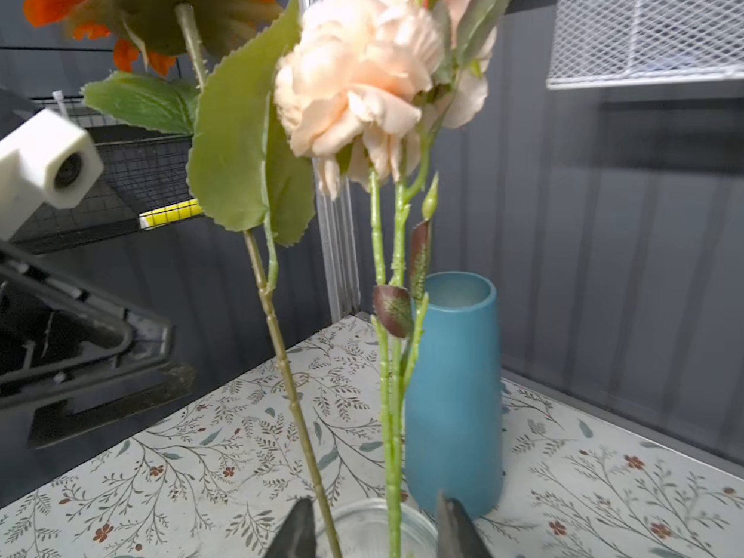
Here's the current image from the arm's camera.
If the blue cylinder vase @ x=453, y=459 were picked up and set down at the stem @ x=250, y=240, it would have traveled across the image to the left.
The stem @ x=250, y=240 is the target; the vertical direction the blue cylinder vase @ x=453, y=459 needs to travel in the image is up.
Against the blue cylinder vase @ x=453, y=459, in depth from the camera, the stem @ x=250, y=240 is closer.
